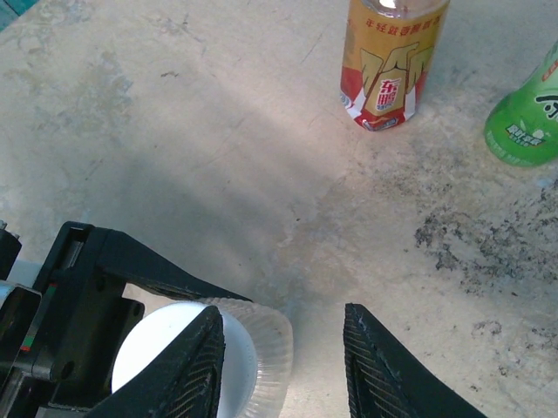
Input: Which direction should the gripper move sideways to give the taller bottle @ (392, 34) a wide berth?
Output: left
Input: Please say which way the green bottle @ (521, 125) must be moved horizontally for it to be centred in this photo.
Output: left
Input: in the picture, is the green bottle @ (521, 125) down or up relative to the taller bottle @ (392, 34)?
Output: down
